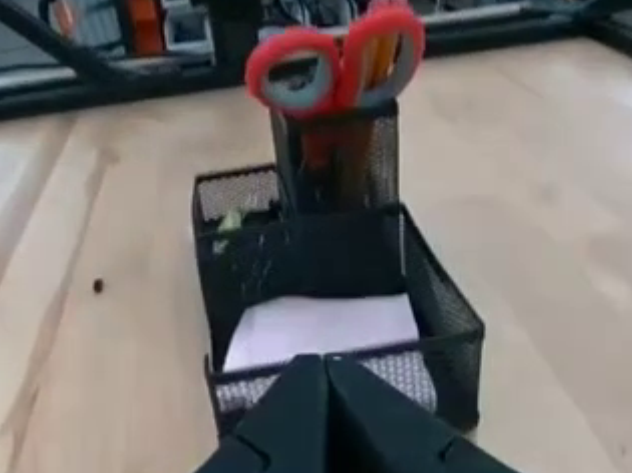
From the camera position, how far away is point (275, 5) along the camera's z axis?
65.3 cm

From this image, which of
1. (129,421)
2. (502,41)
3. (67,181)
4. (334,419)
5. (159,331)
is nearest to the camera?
(334,419)

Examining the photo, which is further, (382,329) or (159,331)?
(159,331)

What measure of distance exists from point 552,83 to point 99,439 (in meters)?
0.501

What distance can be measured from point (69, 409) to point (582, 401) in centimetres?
22.2

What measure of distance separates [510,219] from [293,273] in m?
0.151

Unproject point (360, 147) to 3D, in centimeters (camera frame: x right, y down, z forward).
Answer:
(2.0, -4.1, 30.9)

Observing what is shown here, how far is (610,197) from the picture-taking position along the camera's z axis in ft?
1.364

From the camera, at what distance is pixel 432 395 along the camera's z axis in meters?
0.244

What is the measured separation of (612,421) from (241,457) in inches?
9.31

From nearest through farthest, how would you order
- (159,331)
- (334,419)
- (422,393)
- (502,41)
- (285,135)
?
(334,419) → (422,393) → (285,135) → (159,331) → (502,41)

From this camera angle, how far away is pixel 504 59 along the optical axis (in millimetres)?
670

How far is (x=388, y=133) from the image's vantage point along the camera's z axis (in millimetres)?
304

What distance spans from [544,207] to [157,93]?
0.415 meters

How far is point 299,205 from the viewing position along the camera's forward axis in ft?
1.091

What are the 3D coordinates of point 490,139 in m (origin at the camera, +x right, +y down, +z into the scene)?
(0.130, -0.073, 0.505)

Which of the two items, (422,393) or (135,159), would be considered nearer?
(422,393)

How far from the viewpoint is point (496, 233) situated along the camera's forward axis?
38.9 cm

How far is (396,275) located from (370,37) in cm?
13.1

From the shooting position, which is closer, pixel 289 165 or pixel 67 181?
pixel 289 165

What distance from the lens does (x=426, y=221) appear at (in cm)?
40.7

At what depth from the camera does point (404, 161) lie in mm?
483

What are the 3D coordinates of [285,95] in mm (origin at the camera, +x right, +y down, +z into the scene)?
(-13, -58, 272)
